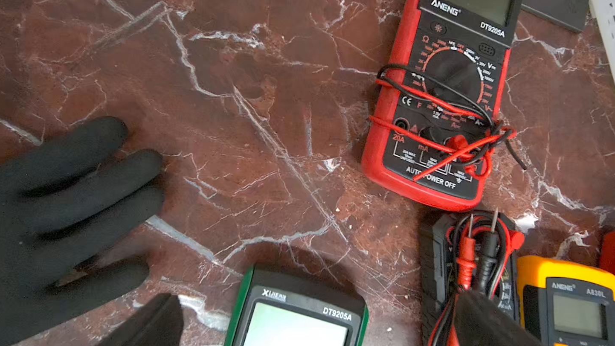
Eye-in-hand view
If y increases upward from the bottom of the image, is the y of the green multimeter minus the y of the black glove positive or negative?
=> Negative
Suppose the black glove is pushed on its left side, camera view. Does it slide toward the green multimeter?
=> Yes
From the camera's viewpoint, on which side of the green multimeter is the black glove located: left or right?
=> Left
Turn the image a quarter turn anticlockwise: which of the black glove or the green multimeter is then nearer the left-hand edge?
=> The black glove
